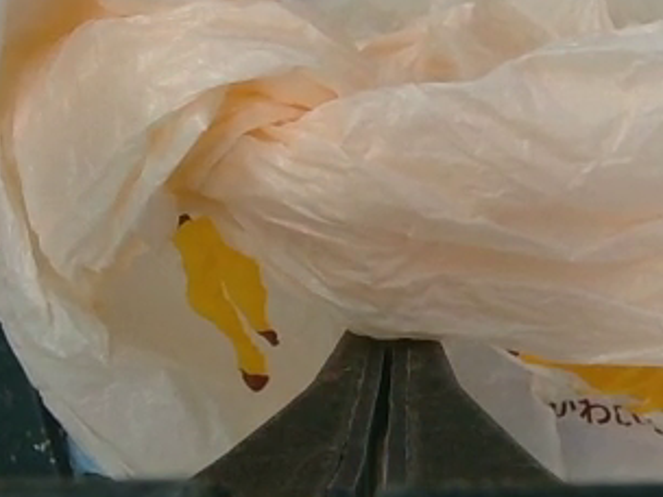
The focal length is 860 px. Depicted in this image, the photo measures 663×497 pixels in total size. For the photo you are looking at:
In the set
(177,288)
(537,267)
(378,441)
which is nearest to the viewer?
(378,441)

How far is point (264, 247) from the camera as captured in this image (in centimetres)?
11.8

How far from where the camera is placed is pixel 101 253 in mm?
124

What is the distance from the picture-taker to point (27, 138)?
127 millimetres

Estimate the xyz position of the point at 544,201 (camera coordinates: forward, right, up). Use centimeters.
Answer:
(11.0, 2.8, 0.6)

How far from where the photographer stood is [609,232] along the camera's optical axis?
11.5cm

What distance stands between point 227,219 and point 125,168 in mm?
15

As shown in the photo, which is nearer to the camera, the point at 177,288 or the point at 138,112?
the point at 138,112

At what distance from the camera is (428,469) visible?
0.081 metres

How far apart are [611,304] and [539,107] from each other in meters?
0.031

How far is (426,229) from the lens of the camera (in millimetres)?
111

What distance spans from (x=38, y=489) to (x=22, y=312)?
10.6 cm

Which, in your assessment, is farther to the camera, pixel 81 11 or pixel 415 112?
pixel 81 11

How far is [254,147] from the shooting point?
11.1cm

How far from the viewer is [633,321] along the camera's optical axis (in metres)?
0.120

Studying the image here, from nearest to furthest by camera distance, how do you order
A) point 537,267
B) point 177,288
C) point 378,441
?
point 378,441
point 537,267
point 177,288

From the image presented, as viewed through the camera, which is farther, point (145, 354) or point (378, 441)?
point (145, 354)

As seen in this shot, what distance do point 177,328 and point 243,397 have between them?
0.019 meters

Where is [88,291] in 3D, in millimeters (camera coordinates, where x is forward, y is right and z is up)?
(135, -36, -6)

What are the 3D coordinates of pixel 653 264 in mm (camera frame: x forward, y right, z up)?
(119, 46, -2)

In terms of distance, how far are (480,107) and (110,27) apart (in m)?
0.052

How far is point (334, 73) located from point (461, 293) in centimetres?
3.5

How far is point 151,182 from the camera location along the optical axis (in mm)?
114
